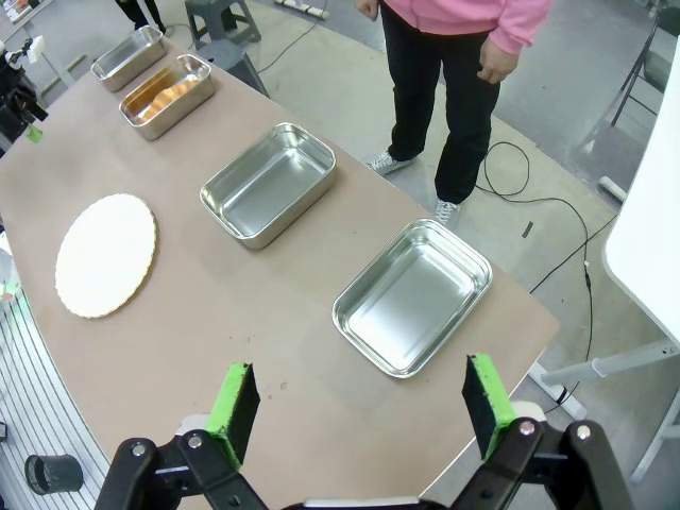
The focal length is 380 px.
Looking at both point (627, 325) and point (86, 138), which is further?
point (627, 325)

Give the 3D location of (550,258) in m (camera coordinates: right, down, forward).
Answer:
(0.871, -0.017, 1.429)

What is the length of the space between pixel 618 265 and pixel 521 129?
1454 millimetres

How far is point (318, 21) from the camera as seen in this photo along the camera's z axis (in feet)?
7.064

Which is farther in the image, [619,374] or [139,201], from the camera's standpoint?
[619,374]

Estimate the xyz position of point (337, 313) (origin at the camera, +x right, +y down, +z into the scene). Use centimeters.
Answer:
(-0.4, 6.1, 45.2)

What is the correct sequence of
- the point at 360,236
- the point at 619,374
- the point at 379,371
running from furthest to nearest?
1. the point at 619,374
2. the point at 360,236
3. the point at 379,371

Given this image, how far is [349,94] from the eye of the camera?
186.4cm

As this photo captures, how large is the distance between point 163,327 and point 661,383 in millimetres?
1793

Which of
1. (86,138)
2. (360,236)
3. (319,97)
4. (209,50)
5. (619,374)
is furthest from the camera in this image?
(319,97)

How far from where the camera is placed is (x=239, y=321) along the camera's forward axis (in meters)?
0.506

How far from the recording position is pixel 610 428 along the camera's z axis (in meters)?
1.130

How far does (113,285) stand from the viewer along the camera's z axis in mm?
534

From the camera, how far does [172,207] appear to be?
23.19 inches

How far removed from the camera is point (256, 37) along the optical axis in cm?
213.1

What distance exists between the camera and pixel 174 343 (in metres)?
0.502

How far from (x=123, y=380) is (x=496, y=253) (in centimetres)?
138.1

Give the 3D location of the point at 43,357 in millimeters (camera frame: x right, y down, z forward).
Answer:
(-667, 213, 656)

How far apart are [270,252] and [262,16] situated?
2463 millimetres

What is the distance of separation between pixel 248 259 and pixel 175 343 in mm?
160

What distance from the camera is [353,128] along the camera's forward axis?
177.2cm

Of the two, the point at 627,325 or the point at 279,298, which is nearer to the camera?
the point at 279,298

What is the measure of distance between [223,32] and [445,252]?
211.5cm
